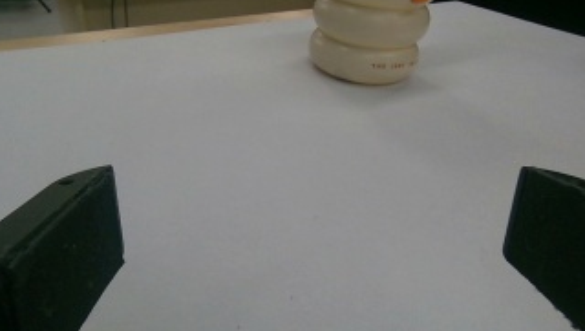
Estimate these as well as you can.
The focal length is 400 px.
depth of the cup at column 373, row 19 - 13 inches
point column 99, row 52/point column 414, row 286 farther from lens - point column 99, row 52
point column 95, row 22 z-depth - 55 inches
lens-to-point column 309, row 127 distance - 11 inches
